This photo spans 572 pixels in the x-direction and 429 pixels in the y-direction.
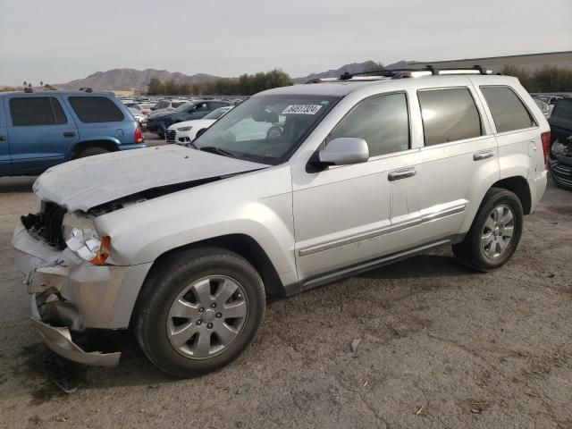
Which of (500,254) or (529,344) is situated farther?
(500,254)

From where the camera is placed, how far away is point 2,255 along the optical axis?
5066mm

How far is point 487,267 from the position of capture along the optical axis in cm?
453

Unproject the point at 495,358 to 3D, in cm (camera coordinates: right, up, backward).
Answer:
(136, -94, -315)

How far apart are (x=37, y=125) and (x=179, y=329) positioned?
22.3 ft

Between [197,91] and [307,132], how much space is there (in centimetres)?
7206

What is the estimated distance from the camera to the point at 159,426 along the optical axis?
2.55 m

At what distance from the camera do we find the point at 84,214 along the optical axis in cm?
282

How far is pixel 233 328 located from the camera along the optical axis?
9.94ft

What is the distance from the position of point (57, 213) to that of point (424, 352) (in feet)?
8.58

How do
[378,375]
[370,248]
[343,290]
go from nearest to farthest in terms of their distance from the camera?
[378,375], [370,248], [343,290]

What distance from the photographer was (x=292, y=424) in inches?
100

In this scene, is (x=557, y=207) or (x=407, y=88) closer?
(x=407, y=88)

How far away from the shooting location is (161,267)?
277 centimetres

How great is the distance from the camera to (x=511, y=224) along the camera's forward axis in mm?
4613

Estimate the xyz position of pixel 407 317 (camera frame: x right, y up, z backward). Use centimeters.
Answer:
(93, -79, -373)

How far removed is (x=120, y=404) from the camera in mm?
2734

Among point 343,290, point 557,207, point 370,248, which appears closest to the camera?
point 370,248

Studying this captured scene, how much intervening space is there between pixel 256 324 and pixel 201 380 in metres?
0.47

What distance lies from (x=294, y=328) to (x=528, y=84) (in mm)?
43859

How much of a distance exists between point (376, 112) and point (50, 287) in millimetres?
2525

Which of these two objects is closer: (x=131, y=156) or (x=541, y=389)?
(x=541, y=389)

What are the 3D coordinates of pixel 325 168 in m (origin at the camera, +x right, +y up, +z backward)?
(0.27, 0.31, -3.27)
